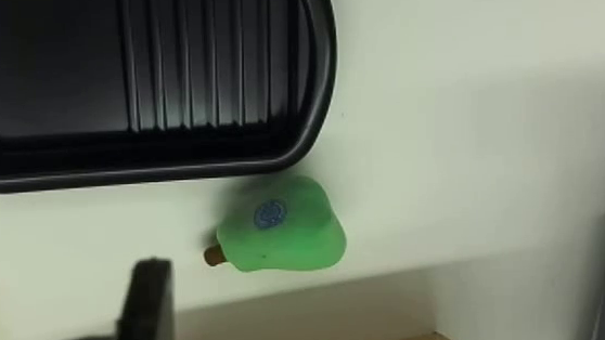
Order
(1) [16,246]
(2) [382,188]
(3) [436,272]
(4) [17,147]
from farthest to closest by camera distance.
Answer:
(3) [436,272] > (2) [382,188] > (1) [16,246] > (4) [17,147]

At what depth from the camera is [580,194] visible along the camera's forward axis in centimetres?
61.0

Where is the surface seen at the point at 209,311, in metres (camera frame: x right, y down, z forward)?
(-0.070, 0.106, 0.590)

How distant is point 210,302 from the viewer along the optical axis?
587 mm

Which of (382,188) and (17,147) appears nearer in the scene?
(17,147)

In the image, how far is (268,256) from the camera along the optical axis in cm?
52.2

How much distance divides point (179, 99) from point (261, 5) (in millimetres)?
79

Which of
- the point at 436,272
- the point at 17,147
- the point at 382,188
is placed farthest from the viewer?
the point at 436,272

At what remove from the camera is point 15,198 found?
1.719ft

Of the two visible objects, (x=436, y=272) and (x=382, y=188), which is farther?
(x=436, y=272)

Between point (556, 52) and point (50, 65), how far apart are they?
336 millimetres

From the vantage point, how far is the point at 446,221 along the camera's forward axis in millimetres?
597

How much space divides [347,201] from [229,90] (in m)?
0.12

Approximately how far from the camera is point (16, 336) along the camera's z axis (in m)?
0.57

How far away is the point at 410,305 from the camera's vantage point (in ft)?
2.04

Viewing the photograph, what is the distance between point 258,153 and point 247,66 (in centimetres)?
5.8

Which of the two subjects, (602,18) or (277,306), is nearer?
(602,18)

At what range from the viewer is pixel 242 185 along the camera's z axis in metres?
0.55

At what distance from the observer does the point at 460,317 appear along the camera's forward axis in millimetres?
637

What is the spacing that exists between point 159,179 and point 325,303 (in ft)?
0.57

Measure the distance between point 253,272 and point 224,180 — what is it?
7.9cm

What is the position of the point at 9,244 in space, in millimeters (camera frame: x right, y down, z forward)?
(-204, 52, 536)

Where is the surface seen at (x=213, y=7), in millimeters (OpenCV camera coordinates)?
(-56, -100, 489)
